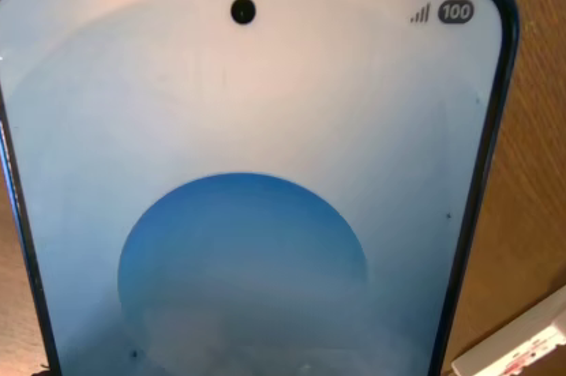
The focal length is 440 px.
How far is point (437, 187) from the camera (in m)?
0.07
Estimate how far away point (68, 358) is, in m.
0.09
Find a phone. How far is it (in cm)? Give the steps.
Position in the image: (247, 135)
Edge pixels: (22, 242), (469, 242)
Apparent span = 469 - 22 = 447 px
Real span ≈ 7.6 cm
Distance = focal length × real span / apparent span = 440 × 7.6 / 447 = 7.5 cm
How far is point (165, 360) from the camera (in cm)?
8.5
